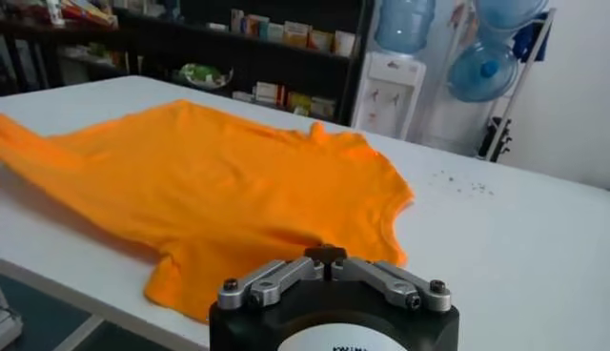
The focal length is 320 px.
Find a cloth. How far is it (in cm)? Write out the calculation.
Position in the image: (210, 180)
Opposite edges: (86, 219), (413, 194)
Apparent size = √((413 − 86)² + (219 − 194)²) = 328 px
Physical size ≈ 42.6 cm
Distance from the camera = focal length × physical size ÷ apparent size = 320 × 42.6 ÷ 328 = 41.6 cm
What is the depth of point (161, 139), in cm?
54.9
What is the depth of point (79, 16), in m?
1.642
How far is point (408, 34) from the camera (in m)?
1.489
